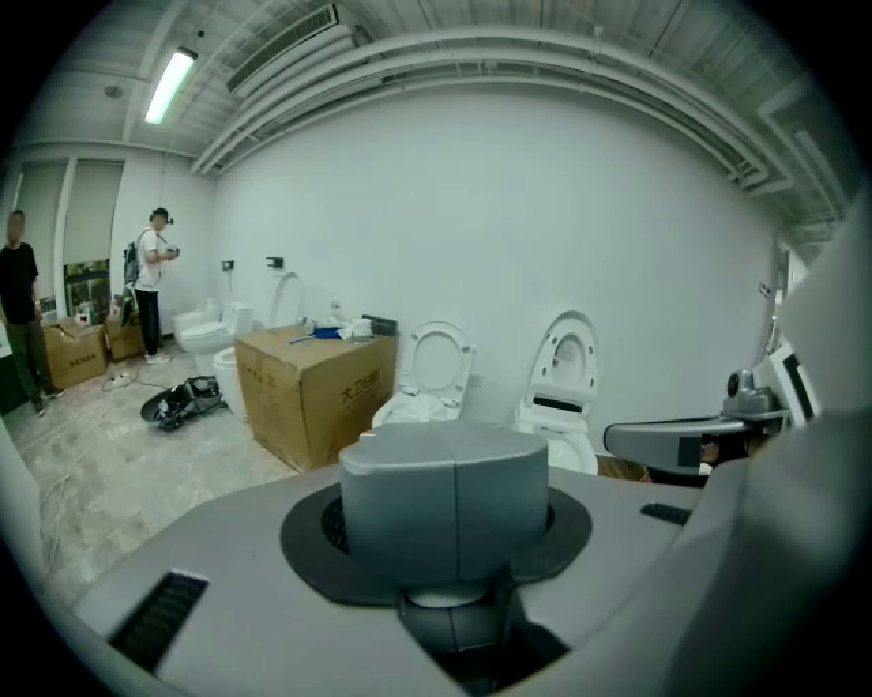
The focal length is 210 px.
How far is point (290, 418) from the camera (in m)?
0.73
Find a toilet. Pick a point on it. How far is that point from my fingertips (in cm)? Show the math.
Where the fingertips would meet: at (450, 444), depth ≈ 11.0 cm
Toilet: at (438, 357), depth ≈ 105.8 cm
Ahead = object depth - fingertip depth = 105.8 - 11.0 = 94.8 cm
Right of the fingertips ≈ 0.2 cm
Down from the fingertips ≈ -1.7 cm
Distance = √(ahead² + right² + down²) = √(94.8² + 0.2² + (-1.7)²) = 94.8 cm
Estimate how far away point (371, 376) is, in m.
1.16
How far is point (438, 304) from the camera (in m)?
1.28
